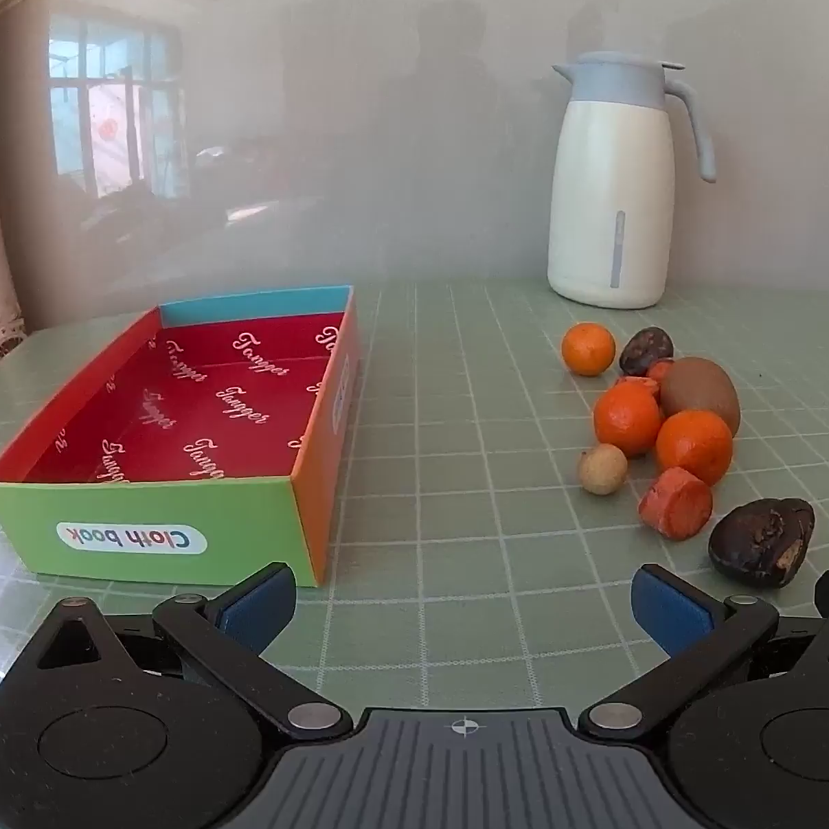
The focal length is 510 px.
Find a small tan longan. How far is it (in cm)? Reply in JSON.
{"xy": [602, 470], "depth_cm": 24.3}
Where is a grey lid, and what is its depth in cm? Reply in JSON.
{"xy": [617, 81], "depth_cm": 38.0}
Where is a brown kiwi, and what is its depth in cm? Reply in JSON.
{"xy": [700, 391], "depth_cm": 27.2}
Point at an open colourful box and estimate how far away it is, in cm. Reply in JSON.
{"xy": [143, 513], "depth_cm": 16.9}
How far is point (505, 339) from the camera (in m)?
0.423
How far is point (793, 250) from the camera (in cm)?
58.1
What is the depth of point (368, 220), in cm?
55.1
